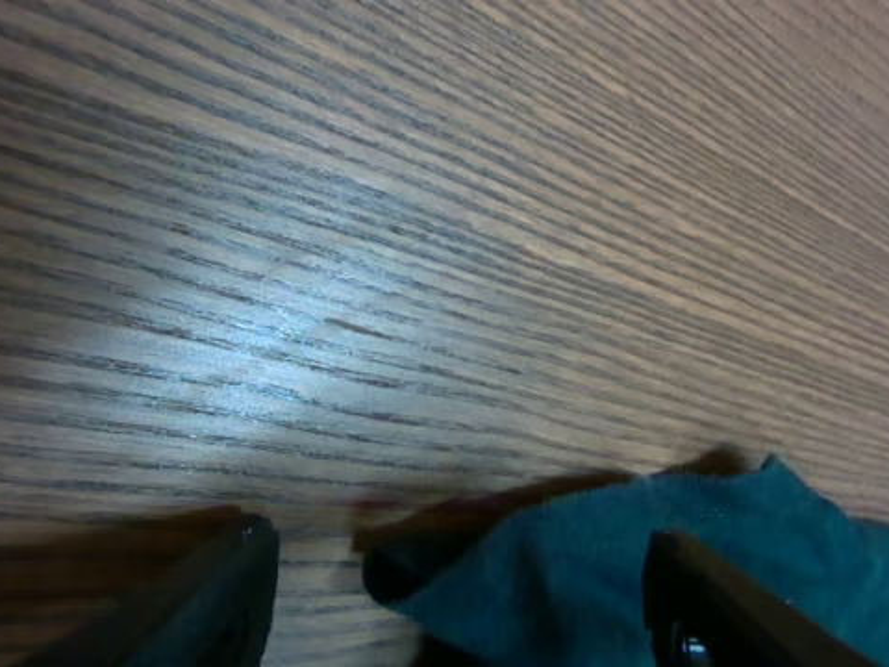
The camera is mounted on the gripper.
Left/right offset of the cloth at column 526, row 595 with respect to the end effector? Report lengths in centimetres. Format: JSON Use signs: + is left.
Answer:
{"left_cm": -1.3}
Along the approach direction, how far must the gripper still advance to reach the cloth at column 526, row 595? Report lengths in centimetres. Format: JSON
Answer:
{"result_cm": 1.5}
